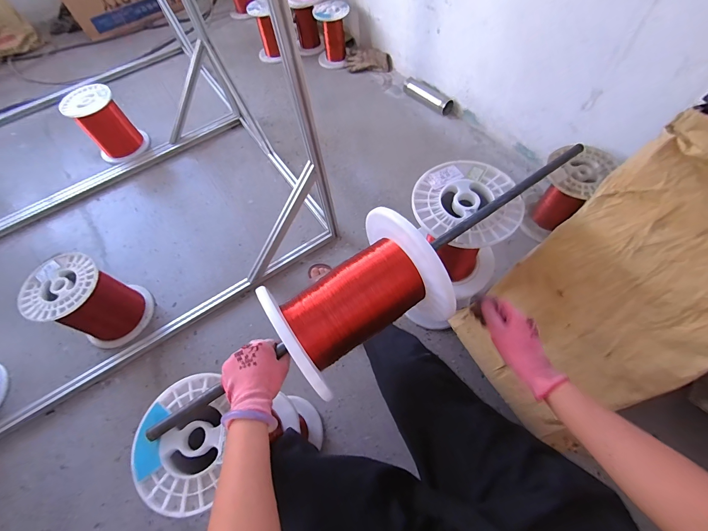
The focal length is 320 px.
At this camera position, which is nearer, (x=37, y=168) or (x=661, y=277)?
(x=661, y=277)

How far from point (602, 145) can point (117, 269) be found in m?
1.592

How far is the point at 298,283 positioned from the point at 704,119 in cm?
94.4

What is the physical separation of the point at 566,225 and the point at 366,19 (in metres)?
1.407

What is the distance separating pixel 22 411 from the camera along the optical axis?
2.954 feet

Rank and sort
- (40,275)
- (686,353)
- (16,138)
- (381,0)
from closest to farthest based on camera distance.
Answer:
(686,353) → (40,275) → (381,0) → (16,138)

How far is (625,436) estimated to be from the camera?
1.168 feet

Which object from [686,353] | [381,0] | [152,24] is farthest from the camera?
[152,24]

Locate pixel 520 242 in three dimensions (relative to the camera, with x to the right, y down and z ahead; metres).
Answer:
(0.541, -0.076, 1.041)

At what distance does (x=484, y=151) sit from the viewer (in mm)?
1226

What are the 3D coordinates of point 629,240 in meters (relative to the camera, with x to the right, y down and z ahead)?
(0.441, -0.041, 0.512)

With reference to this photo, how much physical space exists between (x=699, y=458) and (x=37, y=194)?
2332mm

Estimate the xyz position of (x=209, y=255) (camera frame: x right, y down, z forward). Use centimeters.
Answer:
(-51.5, -3.6, 113.4)

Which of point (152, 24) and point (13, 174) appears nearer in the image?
point (13, 174)

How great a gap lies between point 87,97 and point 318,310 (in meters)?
1.465

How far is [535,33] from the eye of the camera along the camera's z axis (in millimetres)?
931

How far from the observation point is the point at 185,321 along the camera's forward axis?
1.011 meters

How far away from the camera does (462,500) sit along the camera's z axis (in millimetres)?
428

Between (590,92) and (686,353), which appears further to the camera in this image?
(590,92)

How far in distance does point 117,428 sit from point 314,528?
0.741m

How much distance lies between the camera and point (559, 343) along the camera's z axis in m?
0.644

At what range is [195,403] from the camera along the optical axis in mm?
449

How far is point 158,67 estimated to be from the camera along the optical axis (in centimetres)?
188.2
